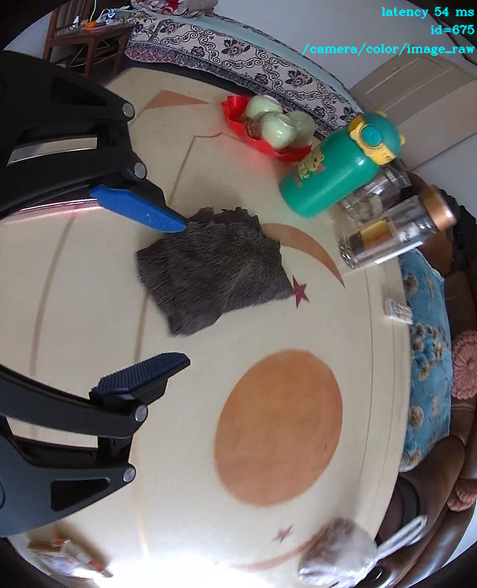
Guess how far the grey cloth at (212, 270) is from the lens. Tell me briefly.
Depth: 19.6 cm.

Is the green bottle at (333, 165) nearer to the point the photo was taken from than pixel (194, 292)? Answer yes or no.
no

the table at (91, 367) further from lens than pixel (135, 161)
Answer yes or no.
yes

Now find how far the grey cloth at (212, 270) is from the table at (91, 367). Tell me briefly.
About 13.8 cm apart.

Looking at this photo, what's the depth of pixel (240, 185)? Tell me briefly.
28.4 cm.

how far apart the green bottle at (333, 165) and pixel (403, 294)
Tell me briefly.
roughly 40.5 cm

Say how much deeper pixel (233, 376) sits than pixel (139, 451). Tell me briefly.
It's 6.3 cm farther away.

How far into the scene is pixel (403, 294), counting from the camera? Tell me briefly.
It's 46.2 cm away.

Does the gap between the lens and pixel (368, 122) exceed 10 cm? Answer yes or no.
yes

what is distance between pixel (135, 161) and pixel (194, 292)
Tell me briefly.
Estimated: 12.9 cm.

